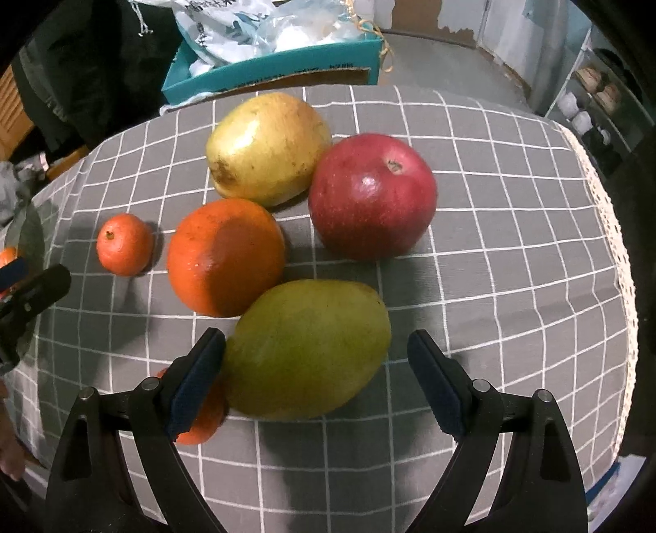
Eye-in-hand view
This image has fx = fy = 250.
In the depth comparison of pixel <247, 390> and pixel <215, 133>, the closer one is pixel <247, 390>.
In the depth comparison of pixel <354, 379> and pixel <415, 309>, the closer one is pixel <354, 379>.
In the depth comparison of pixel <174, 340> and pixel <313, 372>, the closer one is pixel <313, 372>.
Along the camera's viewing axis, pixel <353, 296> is ten centimetres out.
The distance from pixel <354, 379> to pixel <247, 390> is four centimetres.
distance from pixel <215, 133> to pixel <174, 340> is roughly thirteen centimetres
